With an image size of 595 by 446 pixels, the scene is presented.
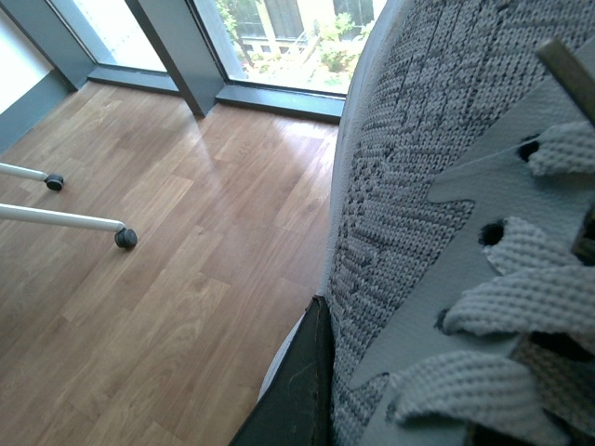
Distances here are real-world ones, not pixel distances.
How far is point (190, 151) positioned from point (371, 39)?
1156 mm

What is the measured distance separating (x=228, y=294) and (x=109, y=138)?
91.1 cm

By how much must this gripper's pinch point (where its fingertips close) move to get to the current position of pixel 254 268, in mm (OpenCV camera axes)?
(-109, 72, 763)

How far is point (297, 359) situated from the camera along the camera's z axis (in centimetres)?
7.2

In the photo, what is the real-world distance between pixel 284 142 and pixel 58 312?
0.764 metres

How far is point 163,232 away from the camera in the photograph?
3.326 feet

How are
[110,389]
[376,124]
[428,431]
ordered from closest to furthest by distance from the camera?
[428,431]
[376,124]
[110,389]

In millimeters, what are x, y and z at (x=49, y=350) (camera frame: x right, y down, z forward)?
(-598, 297, 887)

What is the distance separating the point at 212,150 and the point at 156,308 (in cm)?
53.3

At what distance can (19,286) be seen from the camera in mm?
1039

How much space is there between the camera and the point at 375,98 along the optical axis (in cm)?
9.5

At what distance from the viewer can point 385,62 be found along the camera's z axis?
3.78 inches

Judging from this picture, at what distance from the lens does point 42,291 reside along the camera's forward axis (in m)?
1.008

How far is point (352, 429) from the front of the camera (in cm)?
6.3

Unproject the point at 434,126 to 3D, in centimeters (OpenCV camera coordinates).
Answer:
(2.7, -2.0, 7.3)

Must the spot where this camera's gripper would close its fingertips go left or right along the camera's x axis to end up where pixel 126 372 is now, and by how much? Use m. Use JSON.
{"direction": "left", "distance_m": 0.378}

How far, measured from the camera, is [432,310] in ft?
0.207

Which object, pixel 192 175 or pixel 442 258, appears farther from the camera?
pixel 192 175

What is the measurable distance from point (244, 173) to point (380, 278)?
1.028 meters

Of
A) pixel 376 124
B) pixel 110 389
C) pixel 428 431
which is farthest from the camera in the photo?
pixel 110 389

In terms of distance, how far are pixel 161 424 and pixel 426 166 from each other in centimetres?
80.9

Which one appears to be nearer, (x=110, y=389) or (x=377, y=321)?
(x=377, y=321)

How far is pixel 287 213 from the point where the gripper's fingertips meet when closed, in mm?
839

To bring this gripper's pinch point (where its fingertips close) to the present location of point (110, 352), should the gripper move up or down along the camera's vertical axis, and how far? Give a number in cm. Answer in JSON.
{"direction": "down", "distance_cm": 26.2}

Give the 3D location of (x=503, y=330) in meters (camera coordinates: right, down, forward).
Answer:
(0.030, 0.015, 0.054)

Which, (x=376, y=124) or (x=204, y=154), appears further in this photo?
(x=204, y=154)

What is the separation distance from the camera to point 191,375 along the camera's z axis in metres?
0.755
